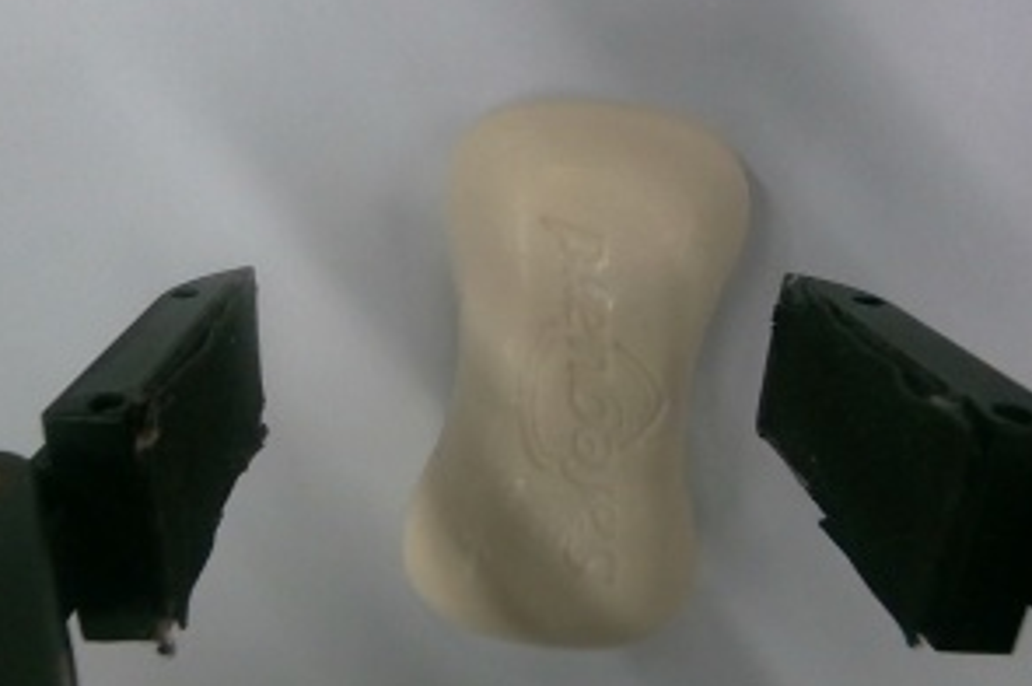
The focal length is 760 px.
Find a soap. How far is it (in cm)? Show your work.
Pixel: (599, 201)
Edge pixels: (543, 640), (610, 102)
Size in pixels = sqrt((610 - 543)**2 + (640 - 102)**2) = 542 px
Real size ~ 9.0 cm
Depth = focal length * real size / size in pixels = 760 * 9.0 / 542 = 12.6 cm
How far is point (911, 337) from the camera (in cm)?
8.2
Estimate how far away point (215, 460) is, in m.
0.087
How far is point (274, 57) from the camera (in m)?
0.149
